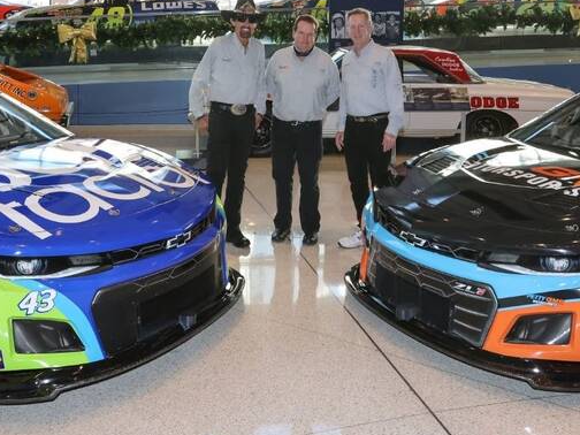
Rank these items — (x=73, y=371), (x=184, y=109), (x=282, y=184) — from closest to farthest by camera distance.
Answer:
(x=73, y=371)
(x=282, y=184)
(x=184, y=109)

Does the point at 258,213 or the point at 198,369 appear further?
the point at 258,213

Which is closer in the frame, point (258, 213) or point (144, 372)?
point (144, 372)

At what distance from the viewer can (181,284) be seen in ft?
13.0

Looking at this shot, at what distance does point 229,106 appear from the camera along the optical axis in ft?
19.8

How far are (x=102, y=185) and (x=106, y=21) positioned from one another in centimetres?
938

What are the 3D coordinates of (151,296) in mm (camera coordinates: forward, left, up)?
(3772, 539, -306)

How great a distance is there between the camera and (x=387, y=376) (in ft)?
13.3

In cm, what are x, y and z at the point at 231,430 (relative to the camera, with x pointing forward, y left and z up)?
(352, 21, -77)

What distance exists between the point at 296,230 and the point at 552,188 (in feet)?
9.15

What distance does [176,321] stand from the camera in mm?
3918

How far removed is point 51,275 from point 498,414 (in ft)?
5.71

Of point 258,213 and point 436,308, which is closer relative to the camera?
point 436,308

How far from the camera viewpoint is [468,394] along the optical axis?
3.89 m

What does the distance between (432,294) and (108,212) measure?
52.9 inches

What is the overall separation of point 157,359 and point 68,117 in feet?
22.0

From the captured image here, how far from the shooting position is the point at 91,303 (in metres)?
3.55

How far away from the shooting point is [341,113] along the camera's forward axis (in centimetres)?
613

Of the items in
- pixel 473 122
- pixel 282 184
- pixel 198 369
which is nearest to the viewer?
pixel 198 369

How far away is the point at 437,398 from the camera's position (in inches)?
151

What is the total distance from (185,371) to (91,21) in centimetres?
964

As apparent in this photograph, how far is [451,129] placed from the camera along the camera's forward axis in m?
9.59

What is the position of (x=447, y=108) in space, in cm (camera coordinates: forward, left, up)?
(936, -151, 105)
